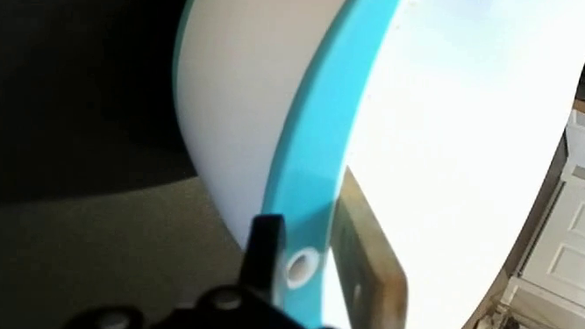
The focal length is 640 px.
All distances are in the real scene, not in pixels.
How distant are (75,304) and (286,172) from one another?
0.214 m

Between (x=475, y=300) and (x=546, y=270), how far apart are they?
4.296m

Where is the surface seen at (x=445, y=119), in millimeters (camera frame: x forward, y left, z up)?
(443, -108, 31)

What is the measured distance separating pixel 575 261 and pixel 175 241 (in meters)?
4.364

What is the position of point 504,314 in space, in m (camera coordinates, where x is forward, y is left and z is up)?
(4.387, -1.490, -1.054)

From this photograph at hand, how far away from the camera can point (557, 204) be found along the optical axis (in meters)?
4.376

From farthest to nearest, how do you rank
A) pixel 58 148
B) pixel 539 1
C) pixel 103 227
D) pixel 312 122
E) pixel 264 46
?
1. pixel 539 1
2. pixel 103 227
3. pixel 58 148
4. pixel 264 46
5. pixel 312 122

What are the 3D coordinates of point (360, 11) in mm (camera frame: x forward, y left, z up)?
(184, -20, 44)

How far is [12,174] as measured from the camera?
295 mm

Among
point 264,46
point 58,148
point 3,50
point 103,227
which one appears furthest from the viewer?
point 103,227

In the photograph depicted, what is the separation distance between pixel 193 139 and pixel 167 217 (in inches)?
3.80

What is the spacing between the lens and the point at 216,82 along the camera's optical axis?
0.264 meters

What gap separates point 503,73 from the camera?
1.395ft

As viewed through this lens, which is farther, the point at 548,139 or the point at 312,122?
the point at 548,139

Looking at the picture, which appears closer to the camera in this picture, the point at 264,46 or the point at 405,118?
the point at 264,46

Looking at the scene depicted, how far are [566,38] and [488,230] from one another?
0.134 m

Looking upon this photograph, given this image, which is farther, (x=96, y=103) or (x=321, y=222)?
(x=96, y=103)

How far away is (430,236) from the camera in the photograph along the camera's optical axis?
41.8cm

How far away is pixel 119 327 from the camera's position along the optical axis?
4.24 inches

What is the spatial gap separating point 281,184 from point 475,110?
28.5cm

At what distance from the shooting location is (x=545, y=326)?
423.9 centimetres

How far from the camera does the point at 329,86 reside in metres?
0.184

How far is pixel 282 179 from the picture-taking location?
7.32 inches
